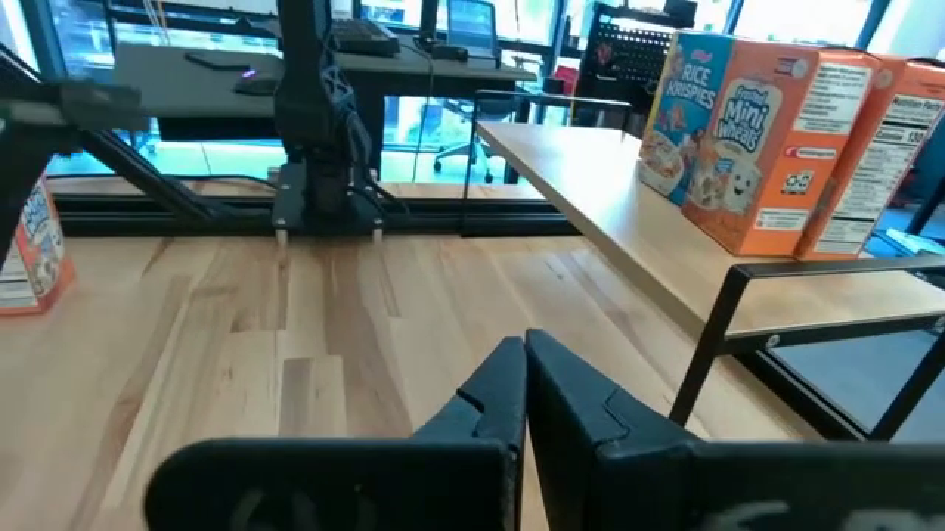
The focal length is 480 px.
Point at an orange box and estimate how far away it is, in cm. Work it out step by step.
Location: (792, 95)
Opposite edges: (739, 255), (808, 46)
Size in the image = √((808 - 739)² + (255 - 46)²) = 220 px
Real size ≈ 12.3 cm
Distance = focal length × real size / size in the image = 480 × 12.3 / 220 = 26.8 cm
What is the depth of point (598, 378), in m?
0.078
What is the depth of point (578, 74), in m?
2.133
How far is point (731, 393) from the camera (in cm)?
41.3
